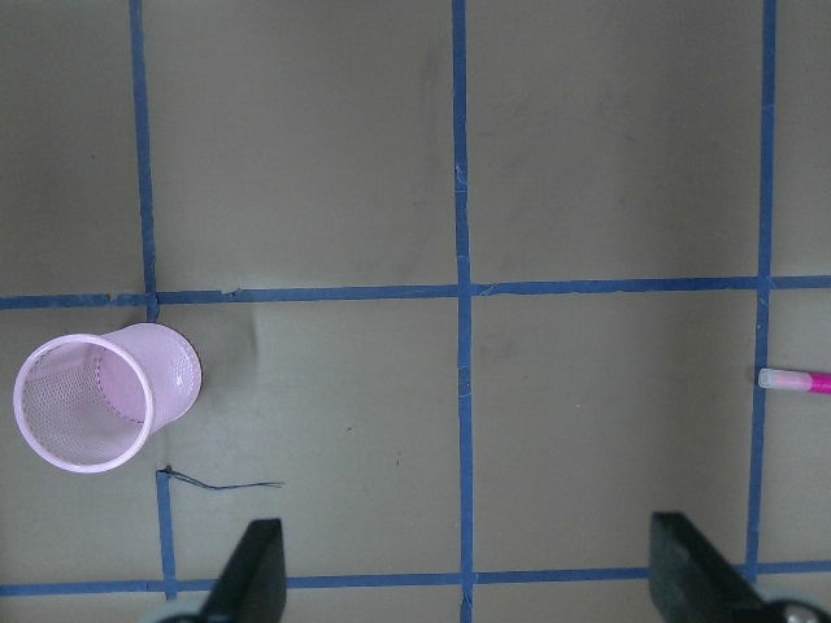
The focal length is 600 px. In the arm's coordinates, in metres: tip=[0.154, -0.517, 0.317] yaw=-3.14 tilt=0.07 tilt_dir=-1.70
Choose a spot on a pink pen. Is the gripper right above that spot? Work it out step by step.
Pink pen: at (771, 379)
Spot straight below the gripper: (431, 368)
Error right in the picture ≈ 0.271 m
Error up in the picture ≈ -0.013 m
Picture right, in the arm's axes = (cos(yaw), sin(yaw)) = (cos(-3.14), sin(-3.14)) = (-1.000, -0.002)
Picture up, in the arm's axes = (-sin(yaw), cos(yaw)) = (0.002, -1.000)
Move = error right · picture right + error up · picture up = 0.271 · (-1.000, -0.002) + (-0.013) · (0.002, -1.000) = (-0.271, 0.012) m
Target = tip + move = (0.154, -0.517) + (-0.271, 0.012) = (-0.117, -0.505) m
Length of the move = √((-0.271)² + 0.012²) = 0.271 m
Lined up (within 0.02 m)? 0.271 ≥ 0.02, so no
